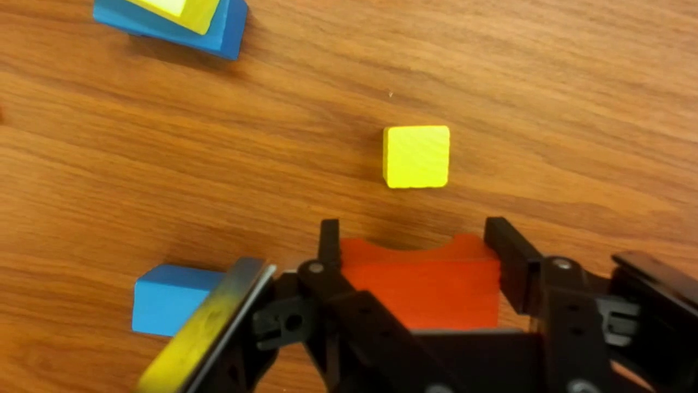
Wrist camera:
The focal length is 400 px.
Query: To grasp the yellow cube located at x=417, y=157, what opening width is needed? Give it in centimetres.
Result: 3.2 cm.
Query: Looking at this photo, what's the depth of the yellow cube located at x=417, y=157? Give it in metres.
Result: 0.193 m.
